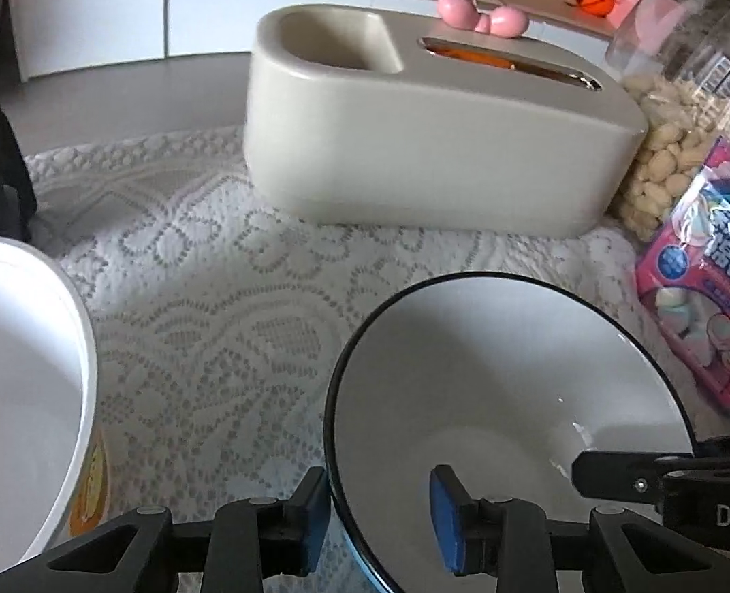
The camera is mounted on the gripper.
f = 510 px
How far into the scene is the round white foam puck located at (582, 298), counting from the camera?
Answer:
round white foam puck not visible
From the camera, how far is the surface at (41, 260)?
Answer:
152 mm
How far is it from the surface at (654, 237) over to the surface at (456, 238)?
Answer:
135 mm
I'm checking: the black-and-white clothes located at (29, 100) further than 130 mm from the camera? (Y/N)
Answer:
no black-and-white clothes in this image
